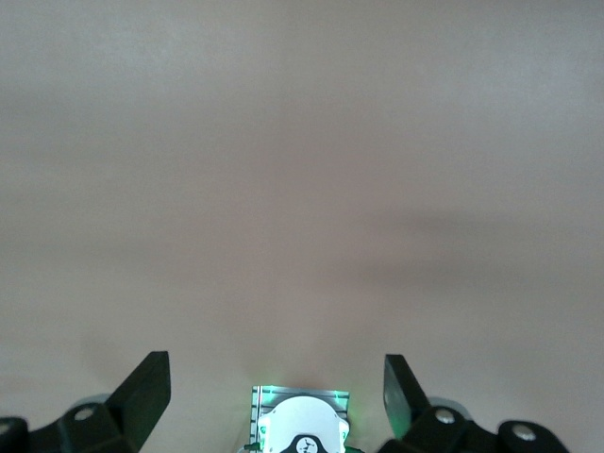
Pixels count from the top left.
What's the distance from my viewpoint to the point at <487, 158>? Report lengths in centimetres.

Approximately 59.4 cm.

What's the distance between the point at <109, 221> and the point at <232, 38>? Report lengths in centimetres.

Approximately 36.7 cm.

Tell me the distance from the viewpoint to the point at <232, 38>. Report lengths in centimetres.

Approximately 54.2 cm.

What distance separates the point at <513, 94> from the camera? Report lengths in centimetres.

Approximately 56.5 cm.

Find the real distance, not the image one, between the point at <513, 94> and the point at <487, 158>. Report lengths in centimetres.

Approximately 10.2 cm.

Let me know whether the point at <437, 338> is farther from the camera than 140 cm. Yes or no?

No.

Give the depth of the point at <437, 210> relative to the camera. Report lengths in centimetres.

Approximately 62.2 cm.

